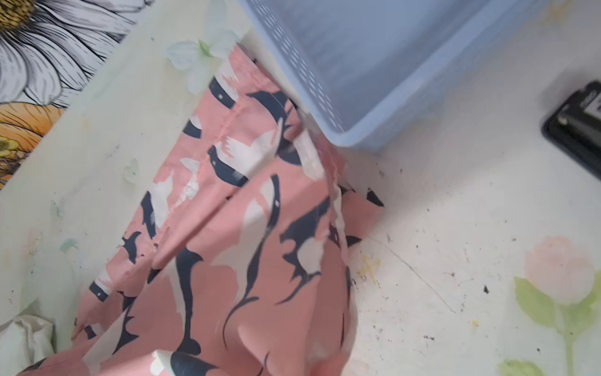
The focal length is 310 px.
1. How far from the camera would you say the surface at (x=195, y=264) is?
Roughly 300 millimeters
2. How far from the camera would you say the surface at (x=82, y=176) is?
Roughly 517 millimeters
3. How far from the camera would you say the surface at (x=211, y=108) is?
Roughly 371 millimeters
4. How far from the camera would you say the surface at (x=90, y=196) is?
Roughly 502 millimeters
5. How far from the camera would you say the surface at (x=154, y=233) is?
Roughly 407 millimeters
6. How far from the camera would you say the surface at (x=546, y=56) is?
Roughly 236 millimeters
